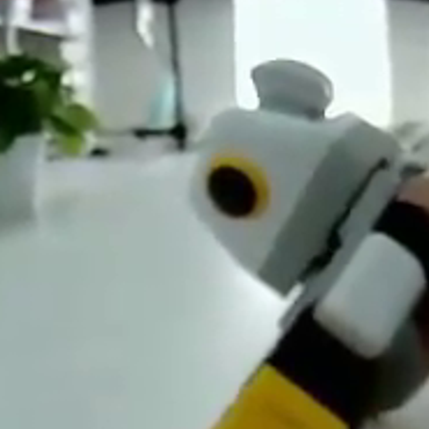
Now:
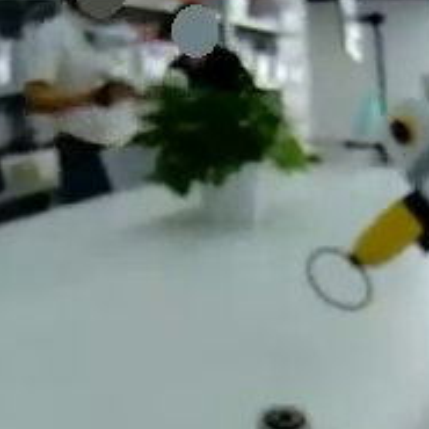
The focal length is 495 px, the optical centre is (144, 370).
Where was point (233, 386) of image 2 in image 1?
out of view
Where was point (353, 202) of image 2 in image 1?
[148, 187]
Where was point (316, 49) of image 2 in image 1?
[101, 50]
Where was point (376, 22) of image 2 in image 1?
[171, 4]
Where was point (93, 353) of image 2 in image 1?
out of view
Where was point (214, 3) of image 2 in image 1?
out of view
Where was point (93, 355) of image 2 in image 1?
out of view
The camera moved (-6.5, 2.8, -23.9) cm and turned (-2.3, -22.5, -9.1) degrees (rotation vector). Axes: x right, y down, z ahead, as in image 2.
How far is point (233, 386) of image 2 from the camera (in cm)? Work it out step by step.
Match in image 1: out of view, so can't triangulate
Depth by eye ≈ 43.8 cm
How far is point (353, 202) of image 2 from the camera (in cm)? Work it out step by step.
Match in image 1: (148, 187)
Lens distortion: too large to triangulate
Depth by eye ≈ 112.8 cm
